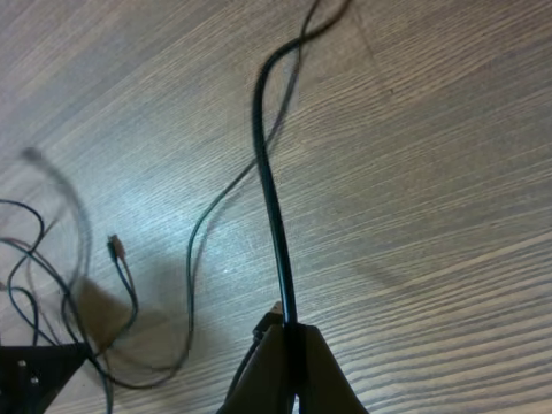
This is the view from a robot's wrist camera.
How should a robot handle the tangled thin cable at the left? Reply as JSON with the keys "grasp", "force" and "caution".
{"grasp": "pinch one strand near the edge of the tangle", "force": "gentle", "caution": "lift slowly and avoid yanking, so that the loops do not tighten or strain the connector"}
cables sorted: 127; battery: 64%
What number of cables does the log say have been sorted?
127 cables
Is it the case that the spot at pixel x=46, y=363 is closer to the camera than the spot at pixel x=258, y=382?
No
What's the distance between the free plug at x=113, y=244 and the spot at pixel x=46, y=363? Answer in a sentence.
A straight line from the free plug at x=113, y=244 to the spot at pixel x=46, y=363 would be 4.8 inches long.
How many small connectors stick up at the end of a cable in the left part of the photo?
There is one small connector sticking up there.
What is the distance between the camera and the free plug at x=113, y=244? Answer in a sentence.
The estimated depth of the free plug at x=113, y=244 from the camera is 15.2 inches.
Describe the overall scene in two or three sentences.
Dark cables lie across a surface with a streaky wood-grain pattern, with a loose tangle at the left. A thicker black cord runs down the middle toward dark gripper parts at the bottom edge. Light reflects softly off the surface on the left side.
